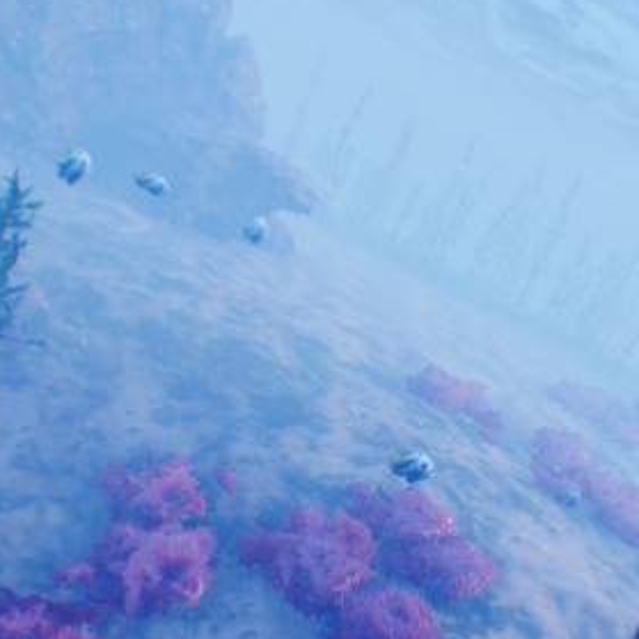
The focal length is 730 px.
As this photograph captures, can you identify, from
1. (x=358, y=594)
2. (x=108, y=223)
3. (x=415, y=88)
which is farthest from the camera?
(x=415, y=88)

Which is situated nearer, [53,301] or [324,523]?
[324,523]

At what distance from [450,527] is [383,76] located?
79847 mm

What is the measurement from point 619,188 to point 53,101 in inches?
2438

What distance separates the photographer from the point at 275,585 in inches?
346

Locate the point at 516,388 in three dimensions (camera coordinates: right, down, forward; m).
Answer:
(6.46, 2.32, 23.07)

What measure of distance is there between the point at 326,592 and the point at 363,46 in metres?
67.6

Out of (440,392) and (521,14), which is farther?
(521,14)

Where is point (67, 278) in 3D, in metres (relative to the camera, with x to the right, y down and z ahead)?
(-4.58, -0.61, 14.77)

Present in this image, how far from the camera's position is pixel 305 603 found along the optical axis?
8452 millimetres

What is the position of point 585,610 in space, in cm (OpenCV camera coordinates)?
(385, 423, 972)

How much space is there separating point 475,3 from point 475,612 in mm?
33529

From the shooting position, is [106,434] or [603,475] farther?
[603,475]

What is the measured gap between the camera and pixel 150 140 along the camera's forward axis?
2399cm

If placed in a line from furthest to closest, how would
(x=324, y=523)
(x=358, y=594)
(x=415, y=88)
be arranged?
(x=415, y=88) > (x=324, y=523) > (x=358, y=594)

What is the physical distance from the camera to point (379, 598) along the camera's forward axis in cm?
798

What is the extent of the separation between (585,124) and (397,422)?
42064 mm

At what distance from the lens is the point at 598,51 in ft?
107

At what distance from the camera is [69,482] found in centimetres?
994

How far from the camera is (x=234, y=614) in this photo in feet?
27.6

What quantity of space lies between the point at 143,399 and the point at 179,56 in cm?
1654

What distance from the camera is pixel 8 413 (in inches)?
422

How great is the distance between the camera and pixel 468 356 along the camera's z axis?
24.6 metres
